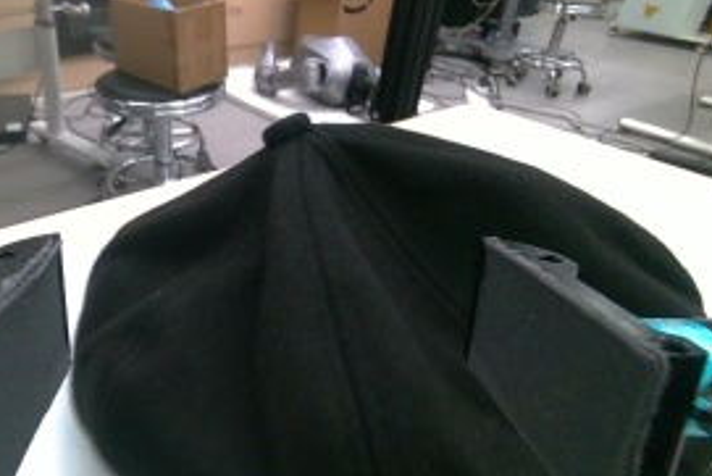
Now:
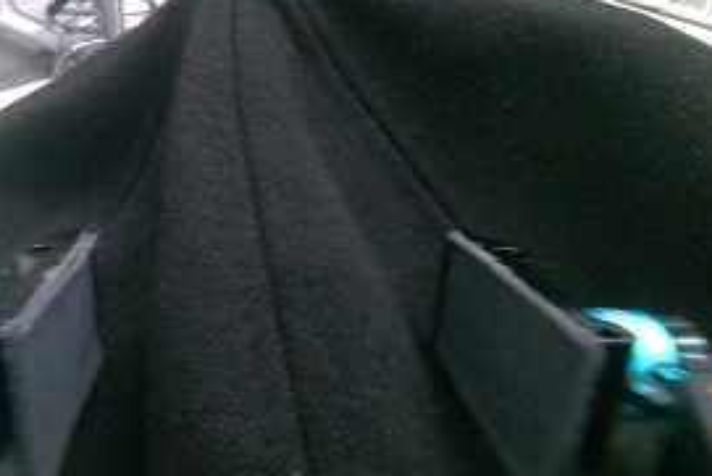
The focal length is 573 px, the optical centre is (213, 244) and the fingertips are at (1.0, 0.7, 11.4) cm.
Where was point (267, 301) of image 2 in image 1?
[330, 321]
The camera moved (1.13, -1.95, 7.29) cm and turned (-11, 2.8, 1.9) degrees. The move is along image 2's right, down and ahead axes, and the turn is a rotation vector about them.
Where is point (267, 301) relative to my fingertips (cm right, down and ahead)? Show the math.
Match in image 1: (330, 321)
Lens distortion: small
Without the rotation = (330, 321) rotated by (11, -2.8, -1.9) degrees = (301, 207)
Disparity in y = 207 - 301 = -94 px
Pixels from centre = 207 - 244 = -37 px
Depth = (focal length * move down - pixels from centre * move ahead) / disparity = (573 * (-1.95) - (-37) * 7.29) / (-94) = (-1117.35 - (-269.73)) / (-94) = -847.62 / (-94) = 9.0 cm
Right of the camera = (x - centre x) * depth / focal length = (267 - 213) * 9.0 / 573 = 0.8 cm
Down from the camera = (y - centre y) * depth / focal length = (301 - 244) * 9.0 / 573 = 0.9 cm
From the fingertips = (right, down, depth) - fingertips = (0.8, 0.9, 9.0) - (1.0, 0.7, 11.4) = (-0.2, 0.2, -2.4) cm
Would the fingertips close on that exact spot? yes
